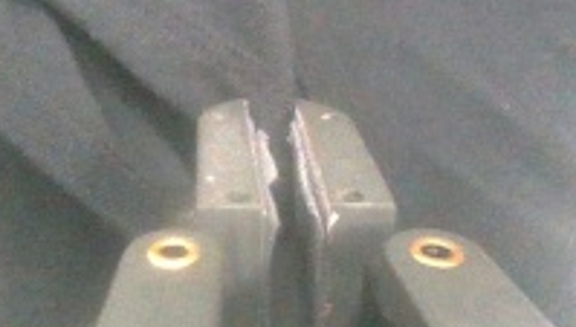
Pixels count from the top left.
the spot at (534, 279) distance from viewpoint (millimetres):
151
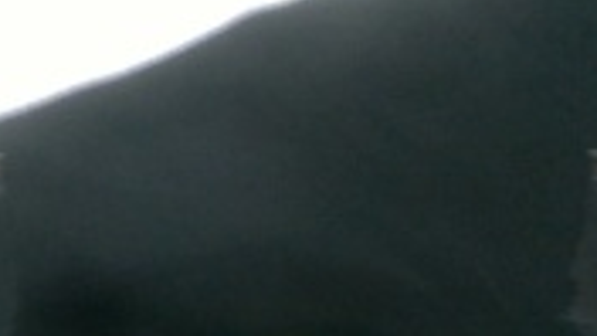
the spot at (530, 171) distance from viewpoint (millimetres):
227
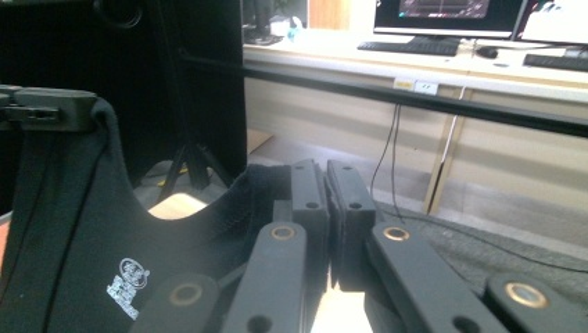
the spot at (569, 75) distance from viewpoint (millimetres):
1002
